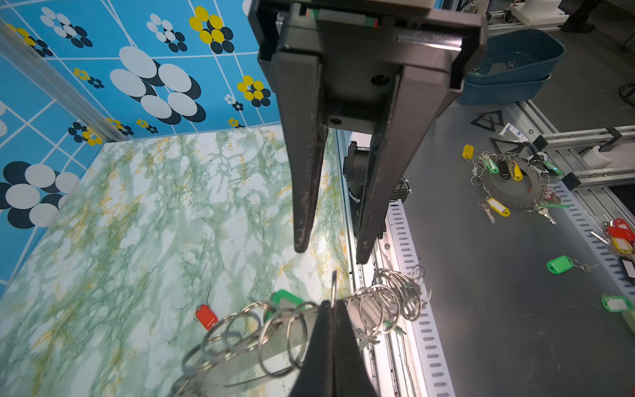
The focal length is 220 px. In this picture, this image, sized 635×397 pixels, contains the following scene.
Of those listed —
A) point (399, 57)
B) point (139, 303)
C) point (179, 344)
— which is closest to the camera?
point (399, 57)

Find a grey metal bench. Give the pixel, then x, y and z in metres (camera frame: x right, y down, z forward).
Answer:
[498, 309], at (0.288, 0.203, 0.383)

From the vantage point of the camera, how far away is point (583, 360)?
0.340 meters

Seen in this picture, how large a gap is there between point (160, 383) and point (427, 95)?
53.0 centimetres

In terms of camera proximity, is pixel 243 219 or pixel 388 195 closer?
pixel 388 195

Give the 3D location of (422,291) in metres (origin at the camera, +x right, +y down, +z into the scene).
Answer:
(0.167, 0.183, 0.406)

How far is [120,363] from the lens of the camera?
0.375m

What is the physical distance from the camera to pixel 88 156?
2.136ft

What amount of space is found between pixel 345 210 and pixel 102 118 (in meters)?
0.792

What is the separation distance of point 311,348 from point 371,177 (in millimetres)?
70

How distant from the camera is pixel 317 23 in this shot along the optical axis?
0.293 feet

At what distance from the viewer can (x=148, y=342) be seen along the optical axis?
0.389 metres

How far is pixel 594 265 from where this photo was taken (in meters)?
0.409

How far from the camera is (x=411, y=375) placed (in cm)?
34.4

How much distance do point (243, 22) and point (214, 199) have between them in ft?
1.319

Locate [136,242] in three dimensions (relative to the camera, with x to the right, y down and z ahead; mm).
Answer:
(-433, 121, 492)

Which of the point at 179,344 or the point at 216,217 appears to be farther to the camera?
the point at 216,217

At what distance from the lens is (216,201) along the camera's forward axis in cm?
54.1

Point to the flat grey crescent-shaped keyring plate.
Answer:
[275,354]
